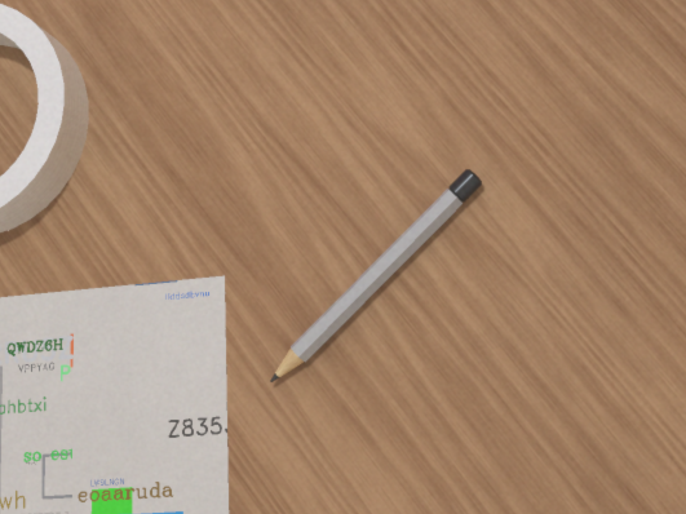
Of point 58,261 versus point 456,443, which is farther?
point 58,261

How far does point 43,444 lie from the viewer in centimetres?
60.6

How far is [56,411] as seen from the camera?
1.993 feet

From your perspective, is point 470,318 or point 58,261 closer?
point 470,318

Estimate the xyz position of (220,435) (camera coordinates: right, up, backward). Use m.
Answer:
(-0.049, -0.071, -0.586)

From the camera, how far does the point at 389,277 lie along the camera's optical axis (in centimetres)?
57.7

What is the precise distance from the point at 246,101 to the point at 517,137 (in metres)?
0.116

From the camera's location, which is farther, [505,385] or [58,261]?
[58,261]

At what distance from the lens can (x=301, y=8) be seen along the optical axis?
2.023ft

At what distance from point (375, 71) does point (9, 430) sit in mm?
212

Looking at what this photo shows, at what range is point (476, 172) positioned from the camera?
58.1 cm

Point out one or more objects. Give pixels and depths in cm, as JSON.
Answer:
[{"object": "pencil", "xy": [380, 270], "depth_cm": 57.4}]

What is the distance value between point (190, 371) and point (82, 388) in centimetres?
4.8

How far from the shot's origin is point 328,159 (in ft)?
1.965

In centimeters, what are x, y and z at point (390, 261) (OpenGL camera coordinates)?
(1.9, -0.2, -57.4)

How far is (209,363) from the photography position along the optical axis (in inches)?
23.38

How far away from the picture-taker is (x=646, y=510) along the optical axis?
0.537 m

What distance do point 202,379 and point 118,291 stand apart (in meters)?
0.054
